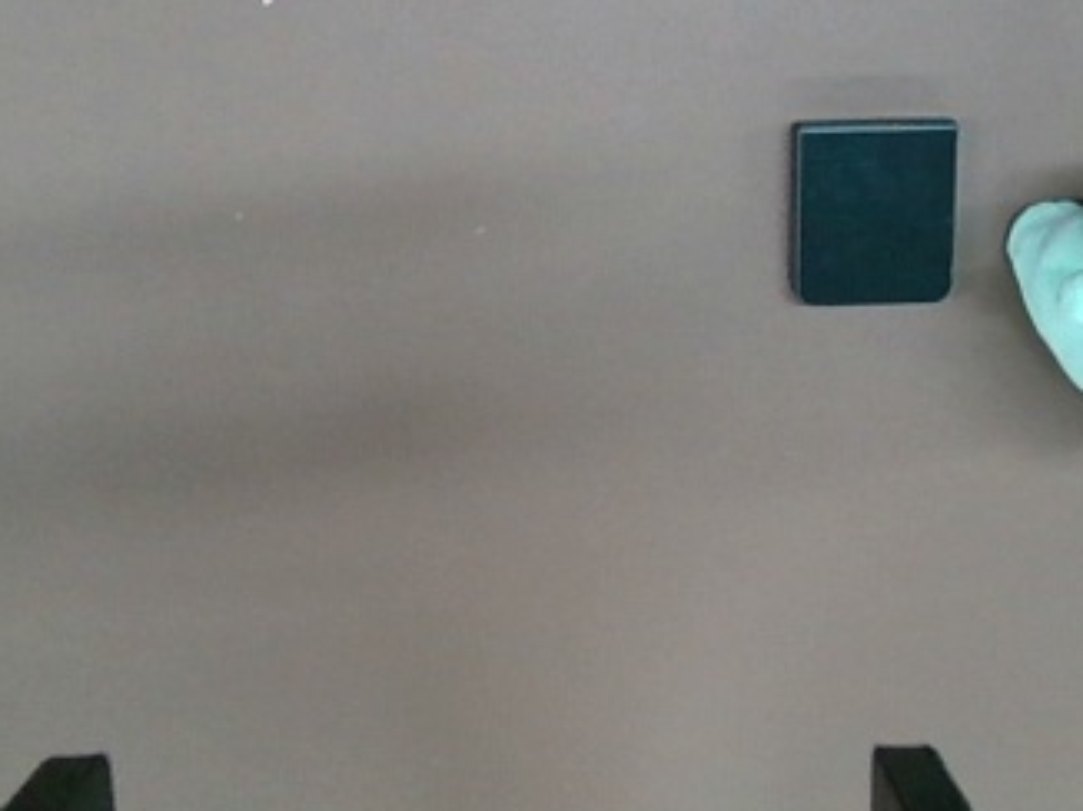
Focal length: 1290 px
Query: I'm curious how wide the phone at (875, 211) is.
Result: 7.5 cm
